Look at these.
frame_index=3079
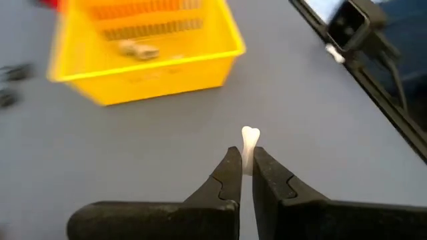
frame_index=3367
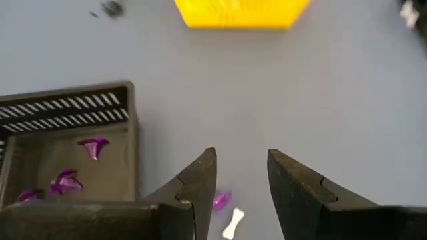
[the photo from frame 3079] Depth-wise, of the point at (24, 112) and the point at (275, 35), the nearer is the point at (24, 112).
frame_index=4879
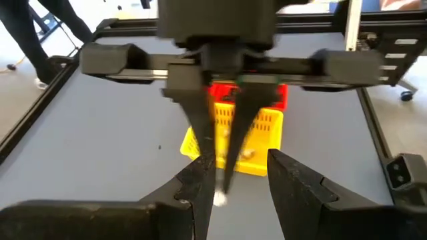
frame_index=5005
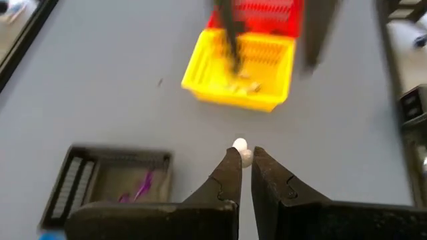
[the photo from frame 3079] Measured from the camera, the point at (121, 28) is 25 cm away.
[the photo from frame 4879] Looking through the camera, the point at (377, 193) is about 33 cm away.
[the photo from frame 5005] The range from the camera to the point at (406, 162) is 30 cm.
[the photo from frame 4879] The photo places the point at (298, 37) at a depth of 58 cm.
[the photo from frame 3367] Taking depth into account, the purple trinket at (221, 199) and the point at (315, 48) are 20 cm apart.
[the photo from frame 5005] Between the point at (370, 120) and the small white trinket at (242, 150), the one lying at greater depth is the point at (370, 120).
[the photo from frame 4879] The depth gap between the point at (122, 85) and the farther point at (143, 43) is 10 cm.
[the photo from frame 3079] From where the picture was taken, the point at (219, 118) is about 22 cm away.
